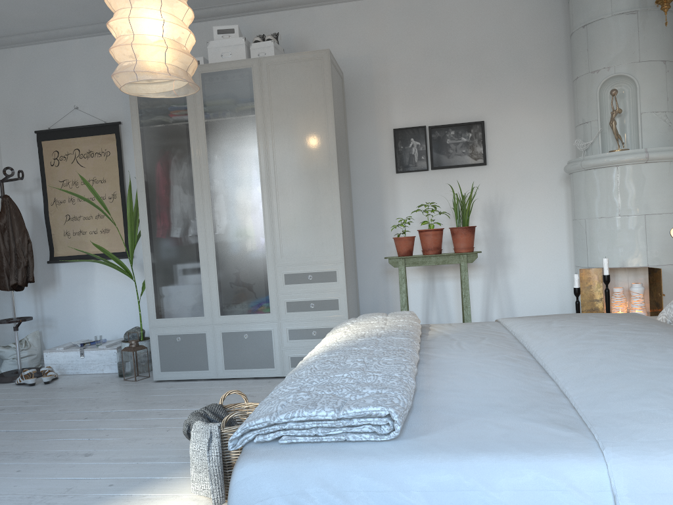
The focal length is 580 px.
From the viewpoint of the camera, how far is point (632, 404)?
47.3 inches

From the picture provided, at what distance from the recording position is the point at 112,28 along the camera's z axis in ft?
7.38

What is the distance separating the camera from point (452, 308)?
4527 millimetres

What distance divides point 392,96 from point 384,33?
19.3 inches

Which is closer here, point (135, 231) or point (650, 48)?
point (650, 48)

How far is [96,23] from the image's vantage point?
15.6ft

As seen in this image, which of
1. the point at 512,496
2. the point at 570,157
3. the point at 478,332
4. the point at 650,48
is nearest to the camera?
the point at 512,496

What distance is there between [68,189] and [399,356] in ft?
13.8

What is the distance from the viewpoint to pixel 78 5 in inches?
173

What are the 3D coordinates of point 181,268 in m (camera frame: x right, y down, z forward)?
(-1.80, 0.06, 6.77)

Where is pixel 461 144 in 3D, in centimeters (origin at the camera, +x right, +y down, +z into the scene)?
(95, -90, 443)

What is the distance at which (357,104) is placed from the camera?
4.55m

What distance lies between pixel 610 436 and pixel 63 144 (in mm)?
4938

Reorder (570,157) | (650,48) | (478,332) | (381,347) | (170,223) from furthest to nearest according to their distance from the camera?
1. (170,223)
2. (570,157)
3. (650,48)
4. (478,332)
5. (381,347)

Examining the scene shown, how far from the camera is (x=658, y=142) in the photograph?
3564mm

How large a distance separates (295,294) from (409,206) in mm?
1216

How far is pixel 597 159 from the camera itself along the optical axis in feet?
11.9

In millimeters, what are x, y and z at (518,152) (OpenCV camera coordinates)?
(1371, -829, 4380)

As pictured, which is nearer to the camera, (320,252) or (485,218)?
(320,252)

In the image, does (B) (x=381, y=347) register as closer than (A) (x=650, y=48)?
Yes

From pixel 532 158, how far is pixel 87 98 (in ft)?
12.0

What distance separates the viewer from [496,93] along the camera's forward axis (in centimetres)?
438

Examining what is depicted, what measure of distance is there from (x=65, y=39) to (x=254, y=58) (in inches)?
80.8
